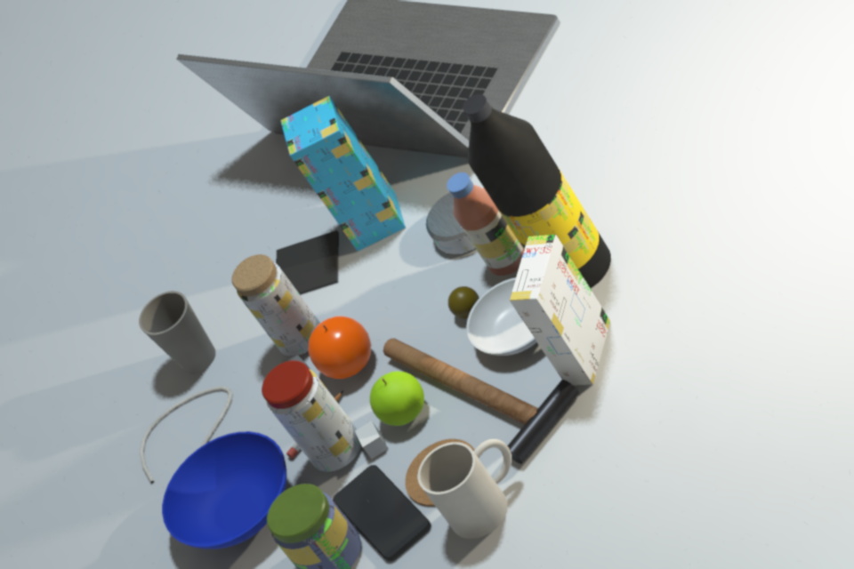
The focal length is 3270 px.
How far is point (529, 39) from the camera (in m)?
4.288
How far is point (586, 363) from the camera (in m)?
3.863
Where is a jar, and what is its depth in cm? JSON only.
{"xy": [312, 529], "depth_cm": 379.4}
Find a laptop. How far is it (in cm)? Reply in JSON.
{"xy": [404, 51], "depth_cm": 438.2}
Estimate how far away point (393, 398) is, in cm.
392.4
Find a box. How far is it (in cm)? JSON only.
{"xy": [559, 309], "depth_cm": 381.0}
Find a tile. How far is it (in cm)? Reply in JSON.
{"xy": [311, 262], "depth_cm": 421.1}
